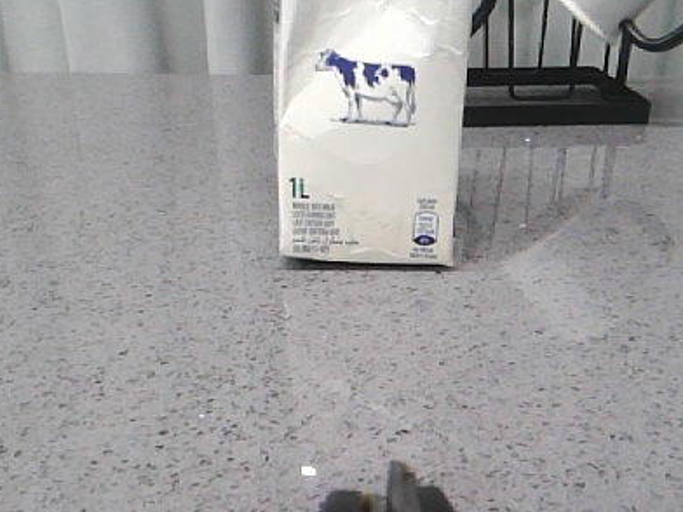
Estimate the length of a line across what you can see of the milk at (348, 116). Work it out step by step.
Physical span ≈ 7.2 cm
Endpoints: (276, 116), (460, 116)
Apparent span = 460 - 276 = 184 px
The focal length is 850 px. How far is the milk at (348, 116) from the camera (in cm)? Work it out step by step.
Depth = focal length * physical span / apparent span = 850 * 7.2 / 184 = 33.3 cm
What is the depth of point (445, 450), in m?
0.249
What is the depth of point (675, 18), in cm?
72.7
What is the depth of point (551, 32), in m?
0.700
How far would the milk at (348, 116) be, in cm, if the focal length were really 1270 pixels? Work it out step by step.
Depth = focal length * physical span / apparent span = 1270 * 7.2 / 184 = 49.7 cm
